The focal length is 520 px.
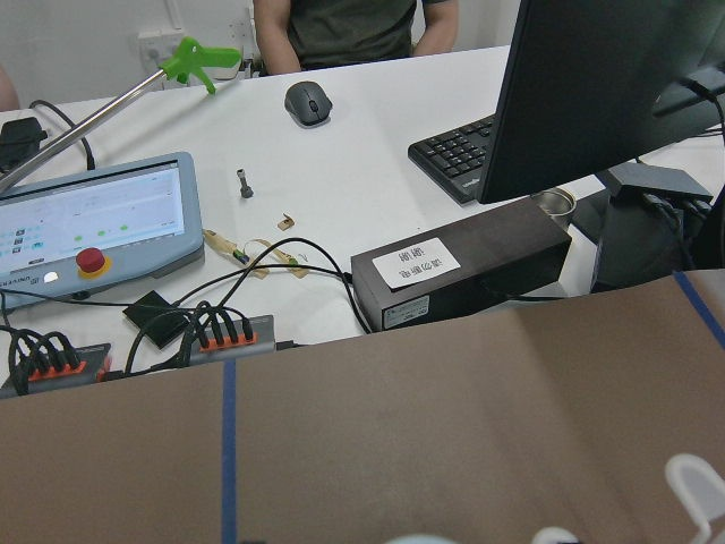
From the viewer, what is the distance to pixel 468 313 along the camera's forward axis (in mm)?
576

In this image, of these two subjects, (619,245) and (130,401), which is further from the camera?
(619,245)

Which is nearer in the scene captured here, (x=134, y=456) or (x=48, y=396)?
(x=134, y=456)

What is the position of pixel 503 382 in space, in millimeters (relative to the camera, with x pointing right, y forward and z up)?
(109, 408, -87)

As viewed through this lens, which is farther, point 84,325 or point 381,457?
point 84,325

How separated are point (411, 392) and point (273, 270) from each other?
0.961 feet

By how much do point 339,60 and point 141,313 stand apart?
0.865m

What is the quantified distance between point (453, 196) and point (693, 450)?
433mm

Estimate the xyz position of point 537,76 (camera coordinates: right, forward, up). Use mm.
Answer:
(133, 403, 149)

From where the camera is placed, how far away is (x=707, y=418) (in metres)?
0.381

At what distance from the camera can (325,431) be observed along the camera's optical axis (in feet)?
1.270

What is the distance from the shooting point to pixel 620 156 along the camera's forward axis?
528 mm

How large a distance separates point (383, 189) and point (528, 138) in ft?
1.004

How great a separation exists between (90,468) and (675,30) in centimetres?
56.8

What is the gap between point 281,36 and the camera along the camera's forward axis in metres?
1.214

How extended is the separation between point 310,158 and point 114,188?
0.278 m

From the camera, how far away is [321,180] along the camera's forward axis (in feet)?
2.481

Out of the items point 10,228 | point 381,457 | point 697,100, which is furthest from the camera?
point 10,228

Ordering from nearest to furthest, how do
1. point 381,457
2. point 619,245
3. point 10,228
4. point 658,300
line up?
point 381,457, point 658,300, point 619,245, point 10,228

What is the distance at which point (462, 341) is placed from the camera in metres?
0.435

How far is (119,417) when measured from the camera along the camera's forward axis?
0.401 meters

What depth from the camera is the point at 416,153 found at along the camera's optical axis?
30.22 inches

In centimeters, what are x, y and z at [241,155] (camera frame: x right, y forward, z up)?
(-18.8, 80.7, 17.6)
